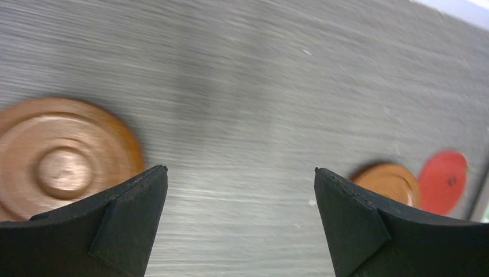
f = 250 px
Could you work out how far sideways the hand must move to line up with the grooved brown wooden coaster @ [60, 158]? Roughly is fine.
13cm to the left to line up with the grooved brown wooden coaster @ [60, 158].
